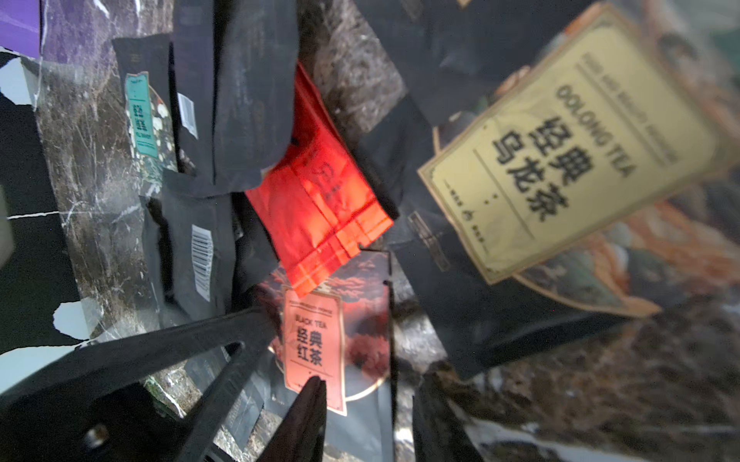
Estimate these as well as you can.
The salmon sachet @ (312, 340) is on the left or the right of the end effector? Left
